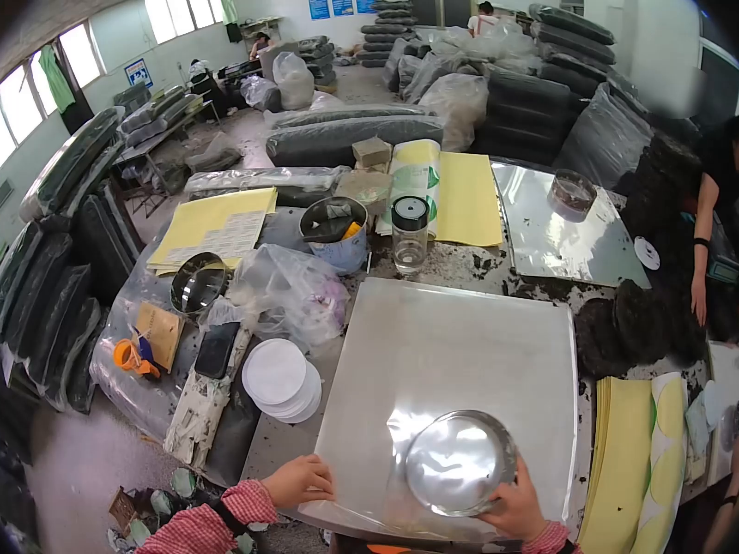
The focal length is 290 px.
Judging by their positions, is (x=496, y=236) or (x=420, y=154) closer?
(x=496, y=236)

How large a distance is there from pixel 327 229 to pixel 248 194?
362mm

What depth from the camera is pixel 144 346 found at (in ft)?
1.756

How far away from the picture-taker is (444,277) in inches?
26.32

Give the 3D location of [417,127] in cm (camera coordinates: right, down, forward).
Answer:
(18.5, -57.9, 98.1)

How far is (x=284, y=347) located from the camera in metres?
0.514

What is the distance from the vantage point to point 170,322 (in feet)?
1.918

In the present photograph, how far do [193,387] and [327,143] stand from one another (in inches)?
39.31

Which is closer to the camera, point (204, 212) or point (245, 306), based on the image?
point (245, 306)

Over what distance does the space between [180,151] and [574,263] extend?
354.8cm

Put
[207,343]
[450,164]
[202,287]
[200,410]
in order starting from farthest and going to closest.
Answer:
[450,164] → [202,287] → [207,343] → [200,410]

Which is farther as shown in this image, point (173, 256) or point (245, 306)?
point (173, 256)

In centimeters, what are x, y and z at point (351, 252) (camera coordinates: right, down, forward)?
(-3.9, -5.4, 62.4)

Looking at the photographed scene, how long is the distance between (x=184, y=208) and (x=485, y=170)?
41.82 inches

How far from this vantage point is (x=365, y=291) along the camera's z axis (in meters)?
0.626

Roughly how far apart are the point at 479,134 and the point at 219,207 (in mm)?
1912

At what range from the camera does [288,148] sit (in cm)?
109.3

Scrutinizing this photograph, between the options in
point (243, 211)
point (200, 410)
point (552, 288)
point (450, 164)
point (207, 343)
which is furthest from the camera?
point (450, 164)

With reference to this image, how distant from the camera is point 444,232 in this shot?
29.22 inches

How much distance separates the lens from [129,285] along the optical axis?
71.0cm

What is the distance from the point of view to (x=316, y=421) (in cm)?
49.2

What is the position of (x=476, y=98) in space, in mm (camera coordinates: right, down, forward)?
(763, -1285, 1650)

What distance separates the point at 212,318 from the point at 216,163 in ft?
8.195
